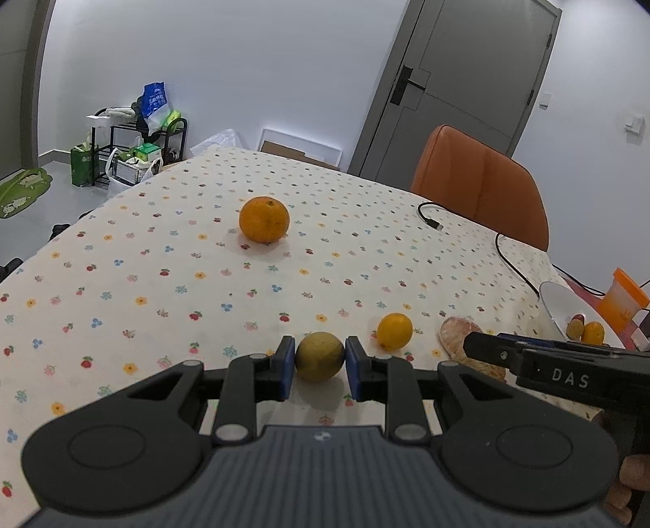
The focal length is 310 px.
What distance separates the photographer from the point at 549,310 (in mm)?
293

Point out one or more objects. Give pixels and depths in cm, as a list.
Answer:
- round yellow-green fruit (320, 356): 13.6 cm
- small yellow-orange citrus (395, 330): 18.9 cm
- large orange (264, 219): 24.0 cm
- flower-print tablecloth (161, 260): 19.8 cm

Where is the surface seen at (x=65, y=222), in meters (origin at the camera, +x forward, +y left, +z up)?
(1.200, 1.410, 0.236)

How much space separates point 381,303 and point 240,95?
163.9 centimetres

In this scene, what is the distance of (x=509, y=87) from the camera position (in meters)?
1.29

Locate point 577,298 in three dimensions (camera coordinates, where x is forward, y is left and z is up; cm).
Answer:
(31.7, -35.5, -4.6)

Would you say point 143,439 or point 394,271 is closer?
point 143,439

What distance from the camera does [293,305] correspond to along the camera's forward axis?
20.5 centimetres

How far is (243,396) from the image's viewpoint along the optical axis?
7.5 centimetres

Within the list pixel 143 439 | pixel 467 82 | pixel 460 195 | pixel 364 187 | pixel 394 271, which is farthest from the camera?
pixel 467 82

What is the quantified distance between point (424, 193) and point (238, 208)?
14.90 inches

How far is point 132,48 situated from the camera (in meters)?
1.25

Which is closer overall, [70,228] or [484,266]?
[70,228]

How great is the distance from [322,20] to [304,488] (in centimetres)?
176.7

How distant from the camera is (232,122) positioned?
1542 millimetres

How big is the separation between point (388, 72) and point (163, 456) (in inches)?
67.47

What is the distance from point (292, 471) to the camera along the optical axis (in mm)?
47

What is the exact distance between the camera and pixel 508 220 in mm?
679
